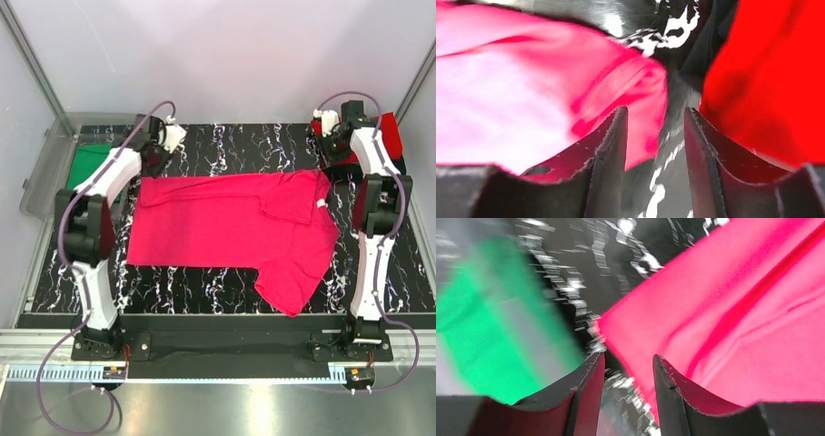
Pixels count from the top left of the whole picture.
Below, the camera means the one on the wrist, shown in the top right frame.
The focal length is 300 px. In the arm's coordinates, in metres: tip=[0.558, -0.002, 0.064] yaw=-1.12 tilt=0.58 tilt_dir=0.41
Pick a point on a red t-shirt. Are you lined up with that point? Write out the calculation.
Red t-shirt: pixel (817, 25)
Spot straight below the gripper: (654, 86)
Gap right in the image ≈ 0.056 m
Gap up in the image ≈ 0.047 m
Image right, in the arm's axes = (cos(yaw), sin(yaw)) = (cos(-1.12), sin(-1.12)) = (0.436, -0.900)
Image up, in the arm's axes = (-sin(yaw), cos(yaw)) = (0.900, 0.436)
Move = gap right × image right + gap up × image up = 0.056 × (0.436, -0.900) + 0.047 × (0.900, 0.436) = (0.067, -0.030) m
Goal = tip + move = (0.558, -0.002) + (0.067, -0.030) = (0.625, -0.032) m
Length of the move = √(0.067² + (-0.030)²) = 0.073 m
Lined up (within 0.02 m)? 0.073 ≥ 0.02, so no
